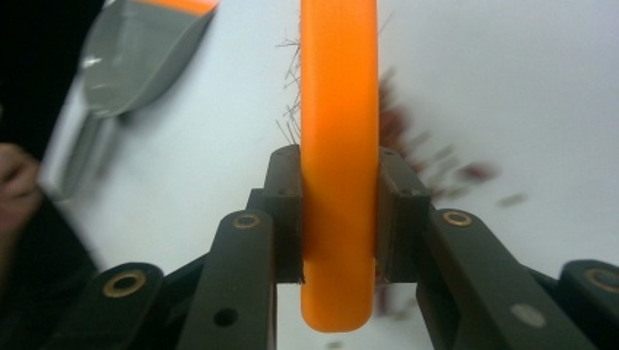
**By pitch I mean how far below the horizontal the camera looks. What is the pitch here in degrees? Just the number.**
56

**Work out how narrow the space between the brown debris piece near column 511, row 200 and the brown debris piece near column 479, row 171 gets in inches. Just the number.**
0.4

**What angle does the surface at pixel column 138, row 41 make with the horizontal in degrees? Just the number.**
2

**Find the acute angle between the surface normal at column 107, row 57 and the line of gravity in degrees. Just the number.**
45

